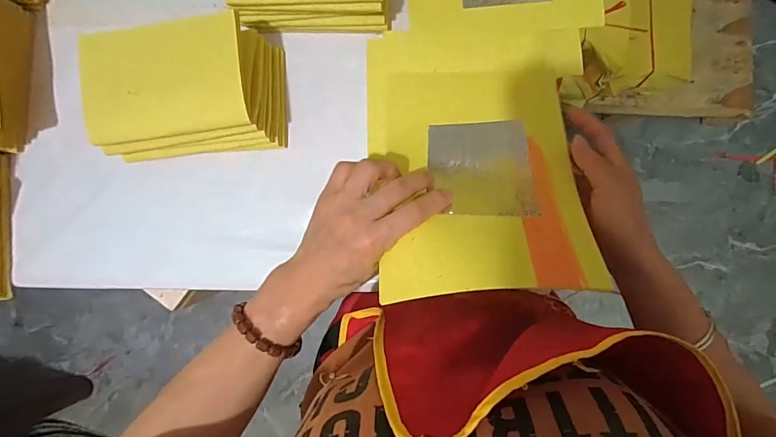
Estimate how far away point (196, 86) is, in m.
0.370
